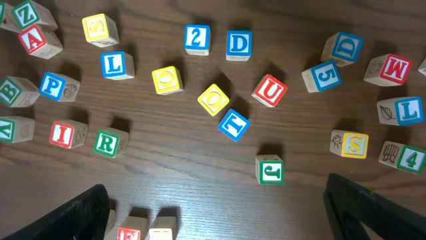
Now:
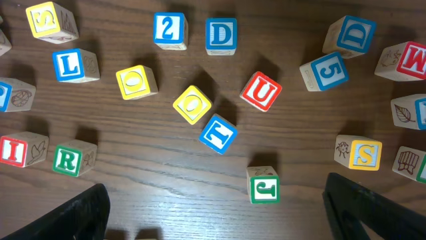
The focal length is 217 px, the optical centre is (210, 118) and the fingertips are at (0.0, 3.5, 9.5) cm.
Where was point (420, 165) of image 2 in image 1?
[399, 155]
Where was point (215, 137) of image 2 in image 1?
[232, 127]
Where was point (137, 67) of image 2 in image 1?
[169, 68]
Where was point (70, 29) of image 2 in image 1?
[114, 35]
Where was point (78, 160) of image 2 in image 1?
[115, 143]
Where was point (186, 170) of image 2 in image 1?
[204, 156]
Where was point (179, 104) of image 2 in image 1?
[203, 99]
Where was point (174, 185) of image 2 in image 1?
[193, 169]
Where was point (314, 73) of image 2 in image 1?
[313, 76]
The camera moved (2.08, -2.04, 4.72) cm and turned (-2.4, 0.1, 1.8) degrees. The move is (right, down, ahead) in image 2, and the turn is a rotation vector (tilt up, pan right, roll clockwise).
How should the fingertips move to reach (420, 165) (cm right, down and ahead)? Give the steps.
Match in image 1: (399, 155)
Lens distortion: small
With the camera's turn undone = (399, 155) rotated by (2.4, -0.1, -1.8) degrees = (398, 140)
Parallax in y = 140 - 165 = -25 px
Pixels from centre = 140 - 118 = 22 px
Depth = (focal length * move down - pixels from centre * move ahead) / parallax = (217 * (-2.04) - 22 * 4.72) / (-25) = (-442.68 - 103.84) / (-25) = -546.52 / (-25) = 21.9 cm
Right of the camera ~ 21.4 cm
Down from the camera ~ 4.8 cm
From the fingertips = (right, down, depth) - fingertips = (21.4, 4.8, 21.9) - (0.0, 3.5, 9.5) = (21.4, 1.3, 12.4) cm
Is that point where the fingertips would close? no
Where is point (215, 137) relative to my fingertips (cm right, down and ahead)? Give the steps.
Match in image 1: (232, 127)
Lens distortion: small
With the camera's turn undone = (232, 127) rotated by (2.4, -0.1, -1.8) degrees = (232, 117)
Parallax in y = 117 - 137 = -20 px
Pixels from centre = 117 - 118 = -1 px
Depth = (focal length * move down - pixels from centre * move ahead) / parallax = (217 * (-2.04) - (-1) * 4.72) / (-20) = (-442.68 - (-4.72)) / (-20) = -437.96 / (-20) = 21.9 cm
Right of the camera = (x - centre x) * depth / focal length = (215 - 210) * 21.9 / 217 = 0.5 cm
Down from the camera = (y - centre y) * depth / focal length = (137 - 118) * 21.9 / 217 = 1.9 cm
From the fingertips = (right, down, depth) - fingertips = (0.5, 1.9, 21.9) - (0.0, 3.5, 9.5) = (0.5, -1.6, 12.4) cm
Is that point where the fingertips would close? no
